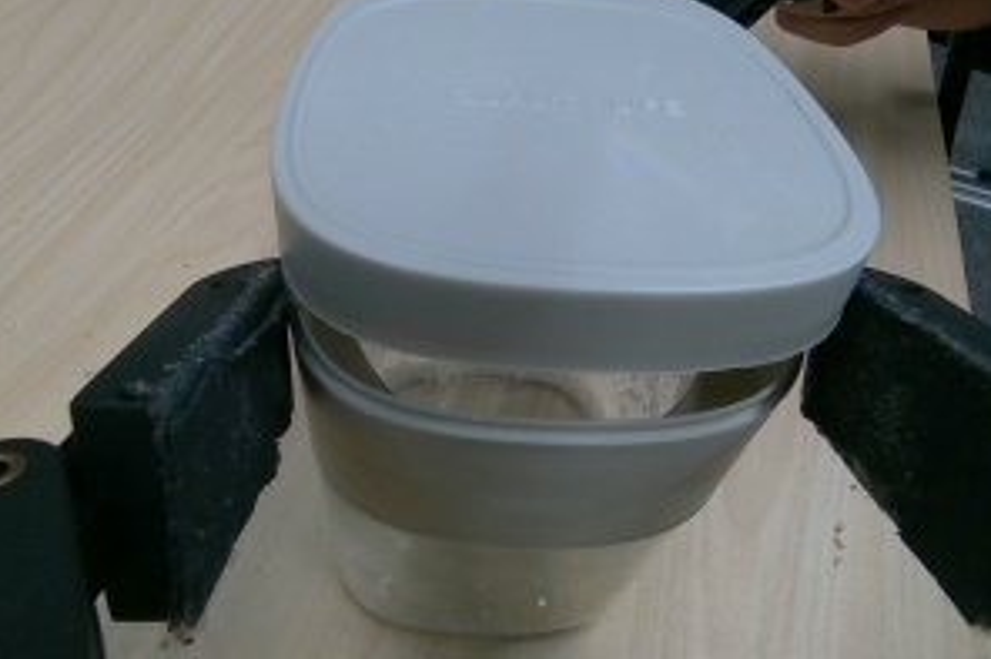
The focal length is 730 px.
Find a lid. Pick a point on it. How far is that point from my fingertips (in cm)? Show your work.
Where the fingertips would meet: at (547, 305), depth: about 11.4 cm
Lid: at (577, 199), depth: about 7.3 cm
Ahead = object depth - fingertip depth = 7.3 - 11.4 = -4.1 cm
Right of the fingertips: about 0.0 cm
Down from the fingertips: about -1.3 cm
Total distance = sqrt(ahead^2 + right^2 + down^2) = sqrt((-4.1)^2 + 0.0^2 + (-1.3)^2) = 4.3 cm
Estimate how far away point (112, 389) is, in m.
0.065
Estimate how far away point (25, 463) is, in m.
0.061
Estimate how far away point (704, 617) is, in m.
0.171
